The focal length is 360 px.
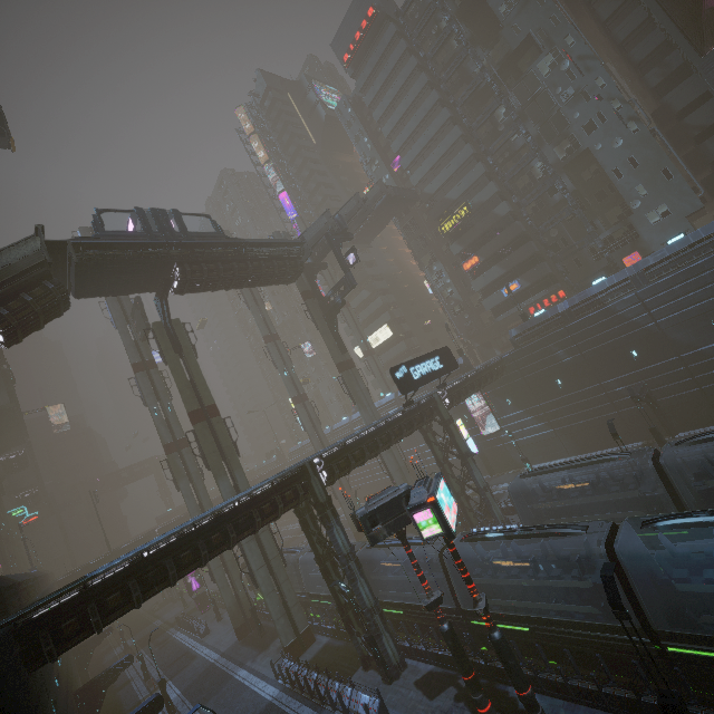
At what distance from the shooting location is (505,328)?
165 ft

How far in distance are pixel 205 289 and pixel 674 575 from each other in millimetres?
31854

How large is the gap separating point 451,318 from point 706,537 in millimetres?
40085

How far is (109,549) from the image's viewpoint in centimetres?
5781

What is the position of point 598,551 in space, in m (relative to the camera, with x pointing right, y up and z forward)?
(10.24, -8.26, 15.14)

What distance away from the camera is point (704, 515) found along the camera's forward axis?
11.5 m

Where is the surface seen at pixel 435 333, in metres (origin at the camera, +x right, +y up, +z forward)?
(15.19, 4.63, 68.94)

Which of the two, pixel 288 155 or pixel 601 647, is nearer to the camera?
pixel 601 647

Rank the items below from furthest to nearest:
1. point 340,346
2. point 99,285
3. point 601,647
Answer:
point 340,346 > point 99,285 > point 601,647

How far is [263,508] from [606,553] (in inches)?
576

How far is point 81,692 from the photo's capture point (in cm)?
2486

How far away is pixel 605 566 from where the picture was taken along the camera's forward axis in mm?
10680

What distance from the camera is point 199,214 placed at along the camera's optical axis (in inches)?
1126

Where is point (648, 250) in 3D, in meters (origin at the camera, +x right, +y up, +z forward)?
(30.98, 11.31, 37.91)

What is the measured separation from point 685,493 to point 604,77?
4242 cm

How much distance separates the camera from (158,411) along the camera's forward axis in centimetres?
3603

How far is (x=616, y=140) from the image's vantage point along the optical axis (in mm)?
37656

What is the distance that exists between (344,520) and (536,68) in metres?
64.9

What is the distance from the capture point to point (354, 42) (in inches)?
2084

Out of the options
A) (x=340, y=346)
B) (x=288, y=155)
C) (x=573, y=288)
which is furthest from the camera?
(x=288, y=155)

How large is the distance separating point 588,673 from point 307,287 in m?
36.3

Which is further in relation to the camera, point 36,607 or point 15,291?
point 15,291
